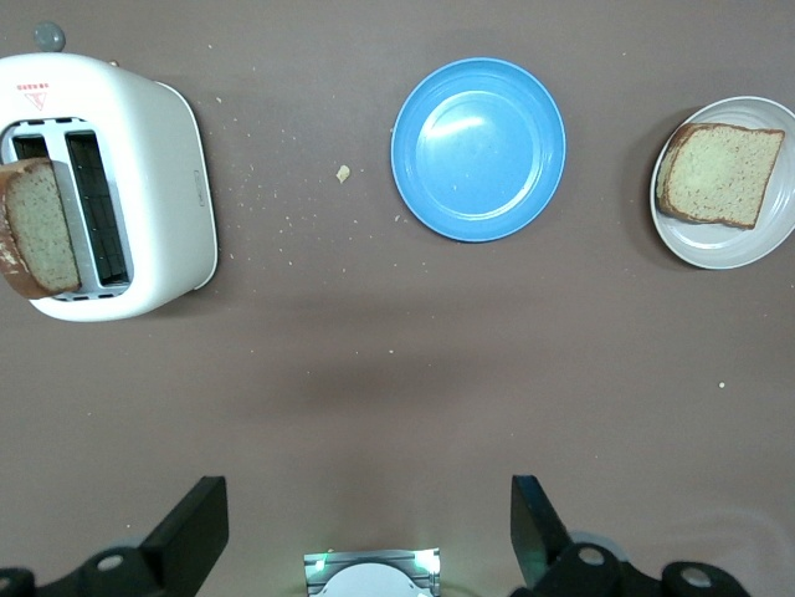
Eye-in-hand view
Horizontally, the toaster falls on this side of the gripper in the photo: left
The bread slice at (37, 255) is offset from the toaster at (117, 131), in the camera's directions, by 5 centimetres left, 10 centimetres down and 2 centimetres back.
